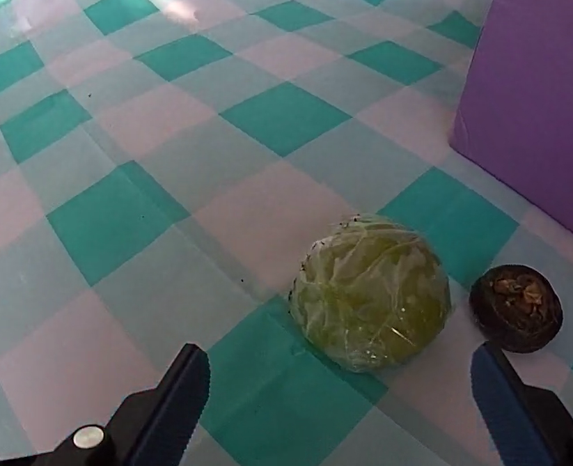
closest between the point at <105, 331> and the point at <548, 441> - The point at <548, 441>
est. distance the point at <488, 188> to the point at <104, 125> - 22.2 centimeters
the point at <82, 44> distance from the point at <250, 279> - 27.2 centimeters
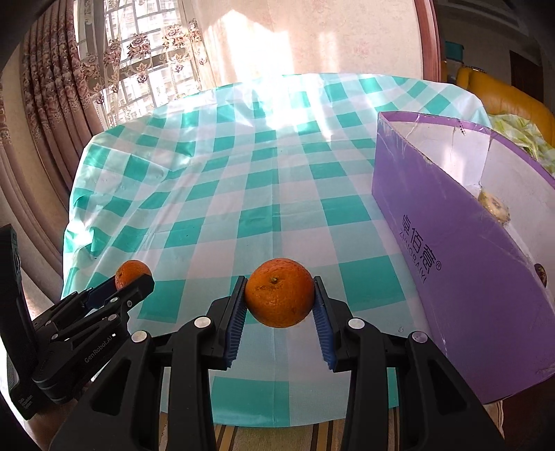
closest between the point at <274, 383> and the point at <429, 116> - The point at <274, 383>
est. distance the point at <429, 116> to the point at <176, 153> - 56.1 centimeters
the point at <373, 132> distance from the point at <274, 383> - 53.3 centimeters
